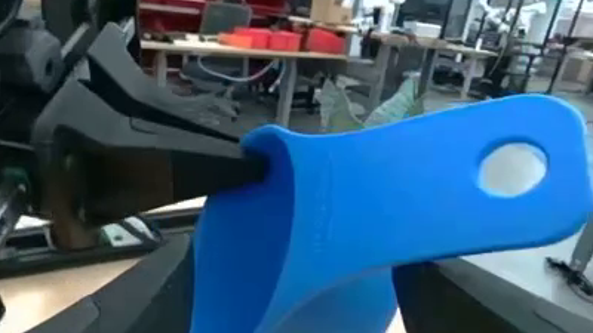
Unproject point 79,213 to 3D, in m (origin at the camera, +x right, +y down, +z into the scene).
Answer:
(-0.077, 0.017, 0.163)

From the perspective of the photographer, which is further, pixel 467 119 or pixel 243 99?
pixel 243 99

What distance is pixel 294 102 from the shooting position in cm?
406.8

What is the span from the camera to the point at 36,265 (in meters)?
0.474

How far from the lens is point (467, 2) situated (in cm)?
485.6

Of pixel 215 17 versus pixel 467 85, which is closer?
pixel 215 17

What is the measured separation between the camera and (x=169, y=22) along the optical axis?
12.616 ft

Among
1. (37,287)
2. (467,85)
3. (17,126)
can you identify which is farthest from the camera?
(467,85)

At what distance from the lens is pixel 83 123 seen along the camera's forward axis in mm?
148

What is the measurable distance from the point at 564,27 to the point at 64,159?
5631 mm

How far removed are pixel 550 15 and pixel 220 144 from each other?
18.200 ft

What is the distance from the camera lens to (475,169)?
9.2 centimetres

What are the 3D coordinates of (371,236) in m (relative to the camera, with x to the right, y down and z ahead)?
(0.015, 0.014, 0.100)

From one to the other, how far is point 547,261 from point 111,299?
2882mm

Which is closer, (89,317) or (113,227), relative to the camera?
(89,317)

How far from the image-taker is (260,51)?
9.795 ft

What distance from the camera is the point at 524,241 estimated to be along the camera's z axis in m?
0.081

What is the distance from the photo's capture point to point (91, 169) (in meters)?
0.161

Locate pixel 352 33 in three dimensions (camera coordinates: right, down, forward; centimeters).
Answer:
(38.7, -95.9, 352.4)

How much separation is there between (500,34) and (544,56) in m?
0.481

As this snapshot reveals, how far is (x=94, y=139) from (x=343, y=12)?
3.650 m

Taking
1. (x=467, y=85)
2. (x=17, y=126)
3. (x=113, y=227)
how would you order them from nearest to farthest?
(x=17, y=126), (x=113, y=227), (x=467, y=85)

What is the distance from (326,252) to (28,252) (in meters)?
0.472
